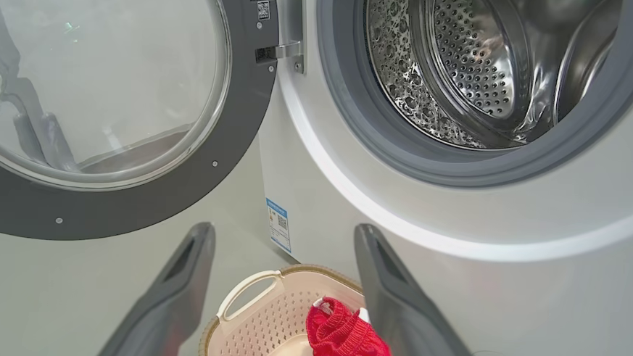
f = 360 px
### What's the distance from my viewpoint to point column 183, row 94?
39.4 cm.

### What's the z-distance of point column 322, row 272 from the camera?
50.0 cm.

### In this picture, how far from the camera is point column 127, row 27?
33.1 cm.

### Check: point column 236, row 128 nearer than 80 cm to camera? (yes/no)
Yes.

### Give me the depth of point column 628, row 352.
31.6 cm.

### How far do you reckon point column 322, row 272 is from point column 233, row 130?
22.9 cm.

